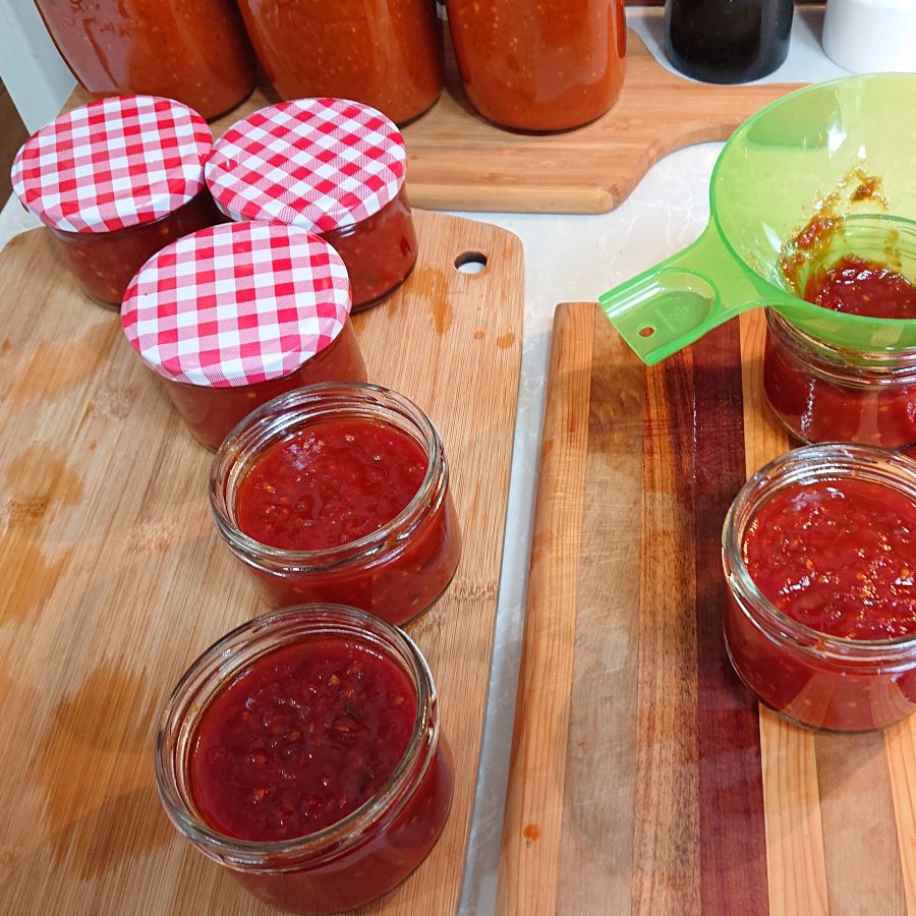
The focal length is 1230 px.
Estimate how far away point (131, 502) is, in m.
0.437
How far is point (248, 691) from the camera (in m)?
0.356
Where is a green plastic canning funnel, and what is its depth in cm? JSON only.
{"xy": [909, 225], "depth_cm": 46.8}
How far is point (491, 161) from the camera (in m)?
0.547
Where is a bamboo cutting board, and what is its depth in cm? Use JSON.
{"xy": [556, 159], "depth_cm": 54.6}
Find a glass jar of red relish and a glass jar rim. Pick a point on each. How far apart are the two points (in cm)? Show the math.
Glass jar of red relish: pixel (308, 758), depth: about 34.3 cm
Glass jar rim: pixel (236, 666), depth: about 36.0 cm
Difference across the image: about 3.4 cm
Depth difference = 36.0 - 34.3 = 1.7 cm
Straight-line distance = sqrt(difference across the image^2 + depth difference^2) = sqrt(3.4^2 + 1.7^2) = 3.8 cm
